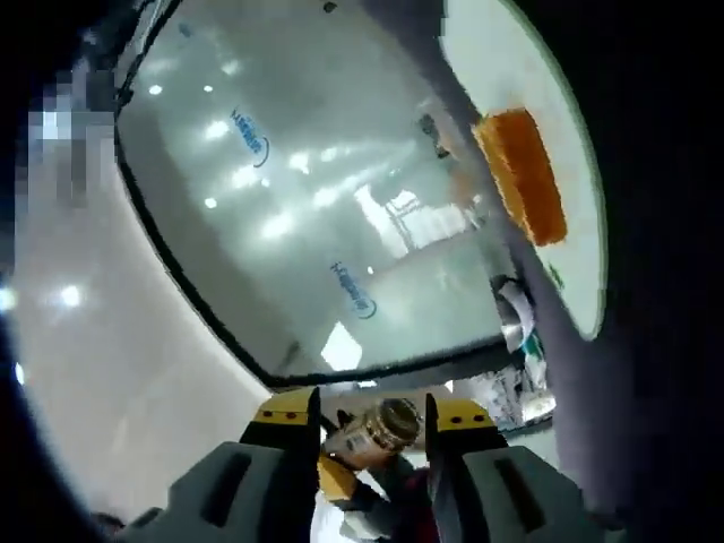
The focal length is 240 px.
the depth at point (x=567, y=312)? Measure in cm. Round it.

About 22cm

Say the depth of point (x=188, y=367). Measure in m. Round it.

About 1.05m

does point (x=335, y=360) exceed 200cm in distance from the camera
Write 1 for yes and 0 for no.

0

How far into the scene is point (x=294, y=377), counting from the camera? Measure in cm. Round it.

About 129cm

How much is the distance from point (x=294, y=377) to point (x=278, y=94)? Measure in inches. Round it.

About 55in

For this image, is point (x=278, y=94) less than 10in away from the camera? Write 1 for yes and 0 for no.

0

